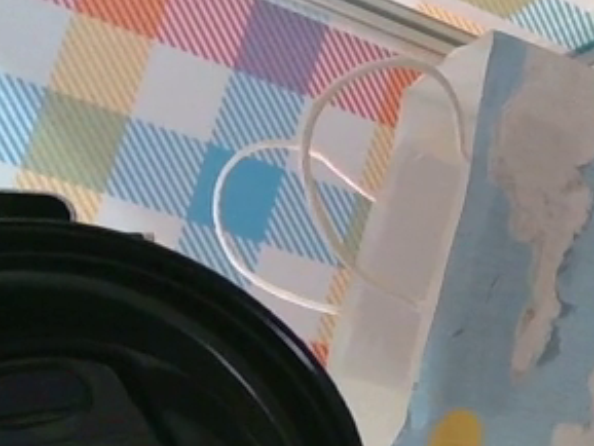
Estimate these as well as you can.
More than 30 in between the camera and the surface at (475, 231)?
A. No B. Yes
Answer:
A
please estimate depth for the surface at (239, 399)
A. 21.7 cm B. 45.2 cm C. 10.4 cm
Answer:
C
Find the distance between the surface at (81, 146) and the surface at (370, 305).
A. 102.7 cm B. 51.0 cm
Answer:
B
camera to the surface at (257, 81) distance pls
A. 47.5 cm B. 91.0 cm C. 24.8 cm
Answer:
B
